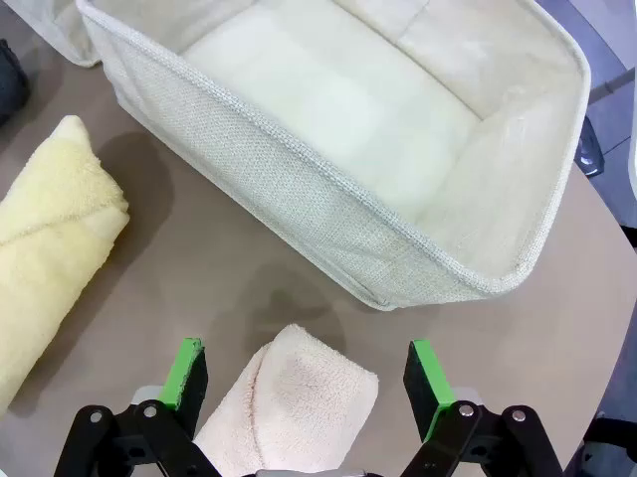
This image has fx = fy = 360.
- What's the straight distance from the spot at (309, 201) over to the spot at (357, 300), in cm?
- roughly 11.3 centimetres
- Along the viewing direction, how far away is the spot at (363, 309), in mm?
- The spot at (363, 309) sits about 256 millimetres away.
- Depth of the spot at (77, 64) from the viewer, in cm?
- 22.6 centimetres or so.
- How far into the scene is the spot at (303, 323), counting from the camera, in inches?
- It's about 9.7 inches away.
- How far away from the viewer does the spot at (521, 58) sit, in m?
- The depth is 0.226 metres.
